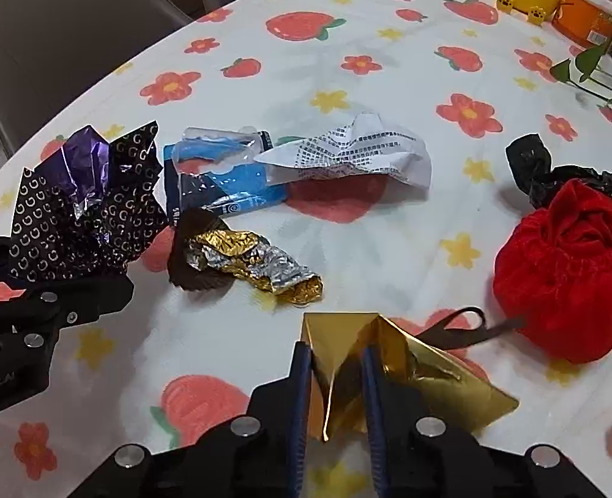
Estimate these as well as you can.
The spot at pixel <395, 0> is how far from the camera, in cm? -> The spot at pixel <395, 0> sits about 39.2cm away.
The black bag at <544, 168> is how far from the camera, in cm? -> The black bag at <544, 168> sits about 20.0cm away.
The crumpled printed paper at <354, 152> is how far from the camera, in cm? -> The crumpled printed paper at <354, 152> sits about 20.3cm away.
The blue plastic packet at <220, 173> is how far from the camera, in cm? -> The blue plastic packet at <220, 173> sits about 23.7cm away.
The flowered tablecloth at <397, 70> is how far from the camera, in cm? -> The flowered tablecloth at <397, 70> sits about 29.9cm away.
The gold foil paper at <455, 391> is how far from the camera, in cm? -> The gold foil paper at <455, 391> sits about 12.7cm away.
